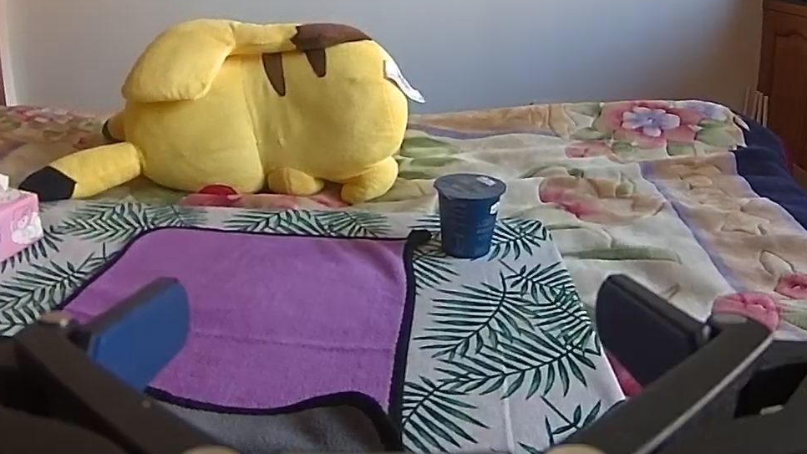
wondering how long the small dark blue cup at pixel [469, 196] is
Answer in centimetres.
Looks like 8.0 centimetres.
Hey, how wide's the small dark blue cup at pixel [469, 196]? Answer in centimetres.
My estimate is 5.3 centimetres.
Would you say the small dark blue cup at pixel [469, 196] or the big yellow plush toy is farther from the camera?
The farther one is the big yellow plush toy.
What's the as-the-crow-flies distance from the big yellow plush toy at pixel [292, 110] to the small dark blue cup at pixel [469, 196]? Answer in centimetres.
About 29.6 centimetres.
